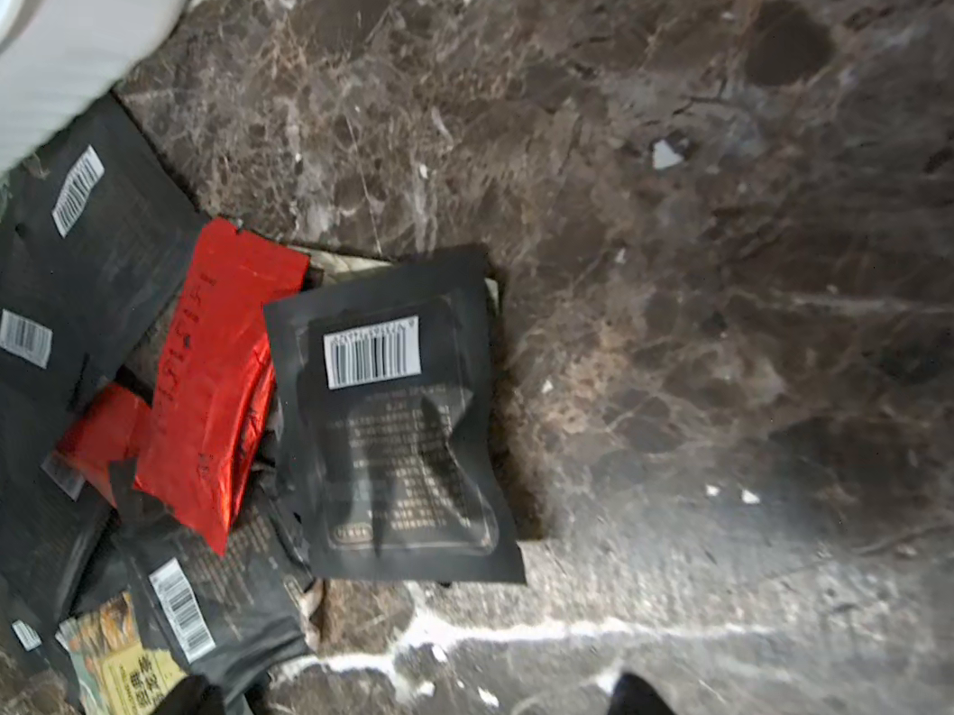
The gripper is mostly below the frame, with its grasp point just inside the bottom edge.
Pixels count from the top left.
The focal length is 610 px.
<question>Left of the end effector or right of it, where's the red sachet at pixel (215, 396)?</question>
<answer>left</answer>
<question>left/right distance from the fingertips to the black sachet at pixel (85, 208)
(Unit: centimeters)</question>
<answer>14 left</answer>
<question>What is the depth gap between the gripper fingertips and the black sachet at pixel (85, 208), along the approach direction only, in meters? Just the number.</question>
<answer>0.19</answer>
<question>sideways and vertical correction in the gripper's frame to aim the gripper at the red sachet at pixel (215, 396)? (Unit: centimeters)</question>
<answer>7 left, 2 down</answer>
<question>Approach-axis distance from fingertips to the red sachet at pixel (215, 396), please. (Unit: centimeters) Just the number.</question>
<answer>12</answer>
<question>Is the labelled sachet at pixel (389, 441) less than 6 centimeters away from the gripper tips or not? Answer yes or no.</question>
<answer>no</answer>
